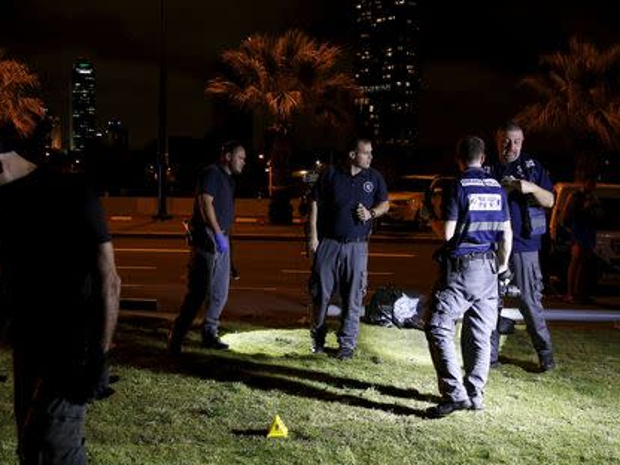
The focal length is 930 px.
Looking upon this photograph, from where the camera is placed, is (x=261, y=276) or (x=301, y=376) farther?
(x=261, y=276)

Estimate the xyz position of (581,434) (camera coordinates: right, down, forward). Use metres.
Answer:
(1.87, 1.39, 6.31)

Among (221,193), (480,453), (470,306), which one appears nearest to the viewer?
(480,453)

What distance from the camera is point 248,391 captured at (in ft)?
23.6

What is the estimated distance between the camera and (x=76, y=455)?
12.0ft

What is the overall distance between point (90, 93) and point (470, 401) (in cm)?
5348

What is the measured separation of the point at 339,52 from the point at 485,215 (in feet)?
92.3

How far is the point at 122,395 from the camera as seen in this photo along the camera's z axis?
698 centimetres

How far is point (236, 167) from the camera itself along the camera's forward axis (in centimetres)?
859

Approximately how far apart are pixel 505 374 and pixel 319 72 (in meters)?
26.8

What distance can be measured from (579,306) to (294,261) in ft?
23.8

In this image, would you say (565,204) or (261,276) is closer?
(565,204)

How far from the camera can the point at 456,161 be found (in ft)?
23.3

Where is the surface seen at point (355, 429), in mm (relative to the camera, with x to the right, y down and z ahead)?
(310, 1347, 6261)

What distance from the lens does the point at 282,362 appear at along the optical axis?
8228mm

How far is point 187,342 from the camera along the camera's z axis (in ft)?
29.5

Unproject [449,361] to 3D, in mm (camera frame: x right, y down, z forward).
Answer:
(1005, 930, 6649)

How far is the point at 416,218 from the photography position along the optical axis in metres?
26.8

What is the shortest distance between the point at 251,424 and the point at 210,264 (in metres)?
2.39

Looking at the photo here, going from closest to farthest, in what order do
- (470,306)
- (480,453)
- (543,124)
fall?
(480,453), (470,306), (543,124)

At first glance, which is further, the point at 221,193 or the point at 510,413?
the point at 221,193

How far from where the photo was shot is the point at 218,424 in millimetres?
6334

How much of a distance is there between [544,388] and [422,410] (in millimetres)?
1465
